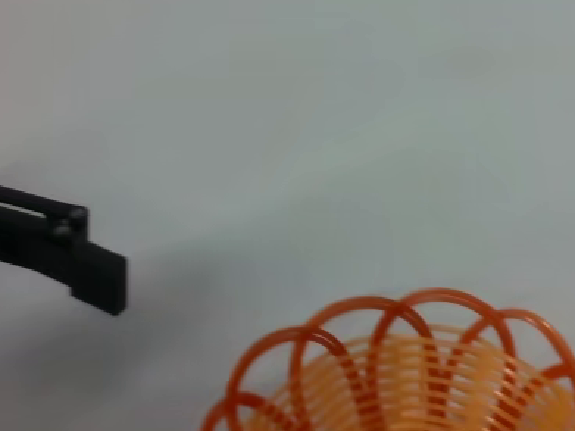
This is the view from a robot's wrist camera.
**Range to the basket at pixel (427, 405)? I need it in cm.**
27.5

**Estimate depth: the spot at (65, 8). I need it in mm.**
581

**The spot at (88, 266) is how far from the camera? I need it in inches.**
11.7

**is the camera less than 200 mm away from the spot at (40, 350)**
No

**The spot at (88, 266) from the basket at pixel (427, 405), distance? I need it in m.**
0.118

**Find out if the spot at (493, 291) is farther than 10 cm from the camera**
Yes

